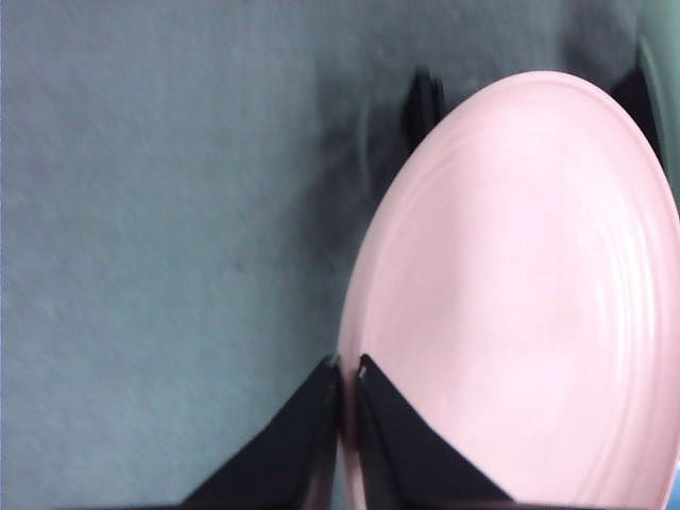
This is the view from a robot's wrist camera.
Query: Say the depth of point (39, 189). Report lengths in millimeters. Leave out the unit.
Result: 389
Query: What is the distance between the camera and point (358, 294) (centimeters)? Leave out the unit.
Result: 10.7
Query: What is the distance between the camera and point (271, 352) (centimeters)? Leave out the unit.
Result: 37.2
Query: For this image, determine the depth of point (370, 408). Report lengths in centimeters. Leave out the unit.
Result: 9.5
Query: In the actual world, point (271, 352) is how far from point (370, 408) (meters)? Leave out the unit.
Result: 0.288
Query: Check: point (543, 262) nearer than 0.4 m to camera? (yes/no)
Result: Yes.
